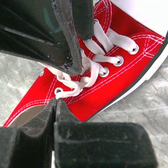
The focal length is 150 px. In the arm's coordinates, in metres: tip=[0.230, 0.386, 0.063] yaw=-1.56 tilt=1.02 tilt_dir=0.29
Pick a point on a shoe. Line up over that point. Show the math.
Shoe: at (109, 87)
Spot straight below the gripper: (76, 101)
Offset right in the picture ≈ 0.047 m
Offset up in the picture ≈ 0.014 m
Picture right, in the arm's axes = (cos(yaw), sin(yaw)) = (cos(-1.56), sin(-1.56)) = (0.011, -1.000)
Picture up, in the arm's axes = (-sin(yaw), cos(yaw)) = (1.000, 0.011)
Move = offset right · picture right + offset up · picture up = 0.047 · (0.011, -1.000) + 0.014 · (1.000, 0.011) = (0.015, -0.047) m
Target = tip + move = (0.230, 0.386) + (0.015, -0.047) = (0.245, 0.339) m
Distance to move = √(0.015² + (-0.047)²) = 0.049 m
Lined up already (within 0.02 m)? 0.049 ≥ 0.02, so no
